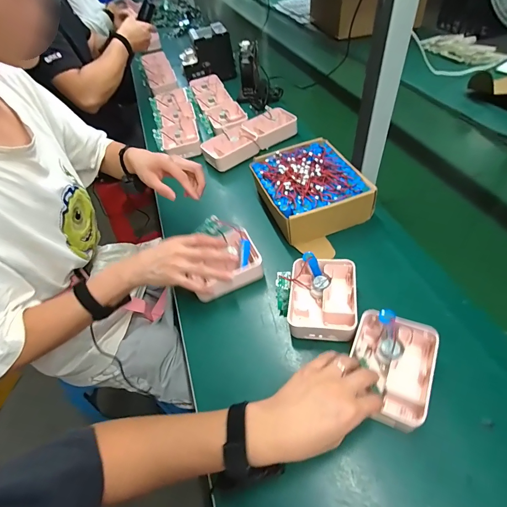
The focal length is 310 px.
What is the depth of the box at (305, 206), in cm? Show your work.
Edges: (267, 153), (346, 228)
Actual span ≈ 22.2 cm
Span in the image = √((346 − 267)² + (228 − 153)²) = 109 px
Distance = focal length × actual span / span in the image = 310 × 22.2 / 109 = 63.1 cm
